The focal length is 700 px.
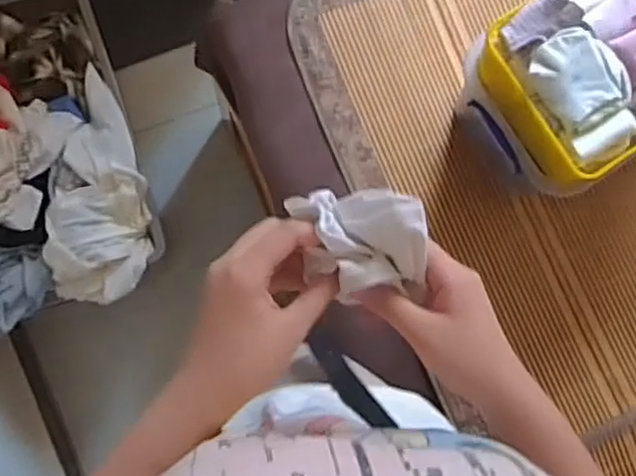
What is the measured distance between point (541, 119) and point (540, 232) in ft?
0.861

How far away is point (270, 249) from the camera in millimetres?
439

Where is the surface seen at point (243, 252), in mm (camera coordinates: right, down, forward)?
(-46, 9, 442)

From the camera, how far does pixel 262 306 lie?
432 millimetres

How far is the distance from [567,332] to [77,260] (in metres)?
0.713

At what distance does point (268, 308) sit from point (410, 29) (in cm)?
69.2

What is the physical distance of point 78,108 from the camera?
1118 millimetres

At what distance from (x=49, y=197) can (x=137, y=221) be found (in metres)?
0.130

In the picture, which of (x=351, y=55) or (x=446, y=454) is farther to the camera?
(x=351, y=55)

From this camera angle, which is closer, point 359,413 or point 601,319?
point 359,413

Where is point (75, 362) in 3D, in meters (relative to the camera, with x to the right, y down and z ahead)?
(-0.479, 0.248, 1.408)

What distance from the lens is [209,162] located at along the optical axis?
1.494 metres

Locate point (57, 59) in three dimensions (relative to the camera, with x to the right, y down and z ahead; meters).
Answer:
(-0.415, -0.286, 1.143)

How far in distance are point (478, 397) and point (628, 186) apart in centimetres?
67.7

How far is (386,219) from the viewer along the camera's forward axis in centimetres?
44.3

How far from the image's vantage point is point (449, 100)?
99.4 cm

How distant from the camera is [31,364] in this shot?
1.376m

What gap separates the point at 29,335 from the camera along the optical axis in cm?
138.5

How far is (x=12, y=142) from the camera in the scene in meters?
1.039

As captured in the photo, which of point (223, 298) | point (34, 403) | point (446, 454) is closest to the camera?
point (446, 454)

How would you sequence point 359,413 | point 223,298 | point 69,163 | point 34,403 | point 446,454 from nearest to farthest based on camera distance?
point 446,454 < point 223,298 < point 359,413 < point 69,163 < point 34,403

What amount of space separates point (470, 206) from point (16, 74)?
0.744 metres
